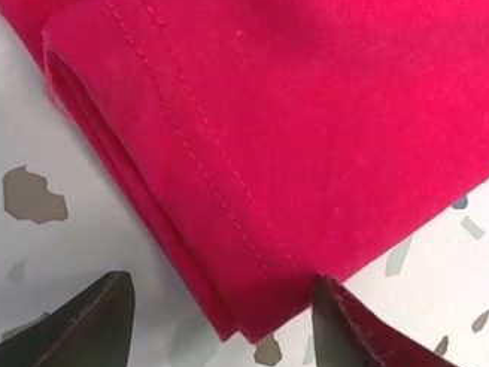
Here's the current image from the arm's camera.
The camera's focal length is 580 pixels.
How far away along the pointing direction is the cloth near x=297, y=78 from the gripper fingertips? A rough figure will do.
3 cm.
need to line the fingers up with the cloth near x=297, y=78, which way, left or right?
Right.
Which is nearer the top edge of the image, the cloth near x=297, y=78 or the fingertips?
The cloth near x=297, y=78.
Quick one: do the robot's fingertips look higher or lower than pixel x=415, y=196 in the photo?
Lower.
